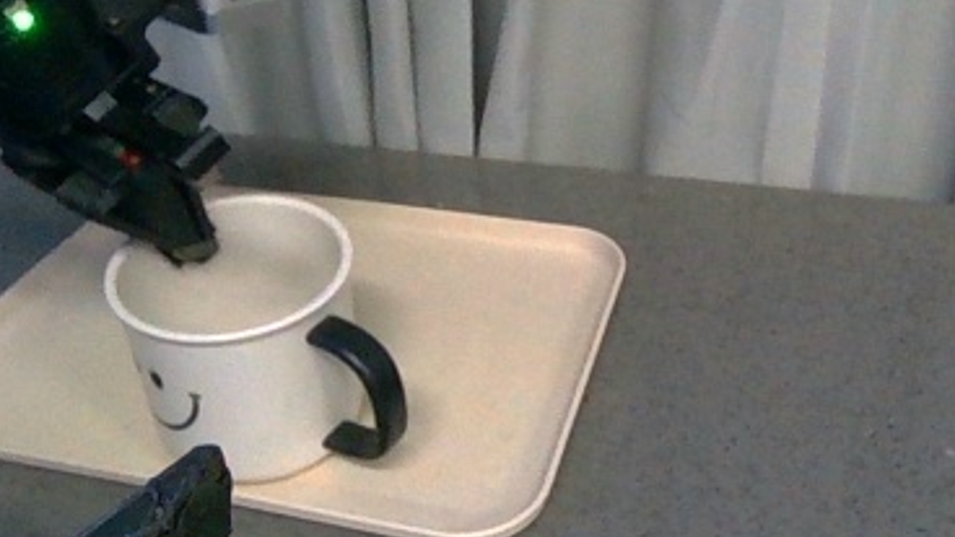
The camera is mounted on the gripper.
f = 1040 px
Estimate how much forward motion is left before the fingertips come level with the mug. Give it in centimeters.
Close to 23.6 cm.
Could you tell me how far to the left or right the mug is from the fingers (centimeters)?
I'd say 12.8 cm left.
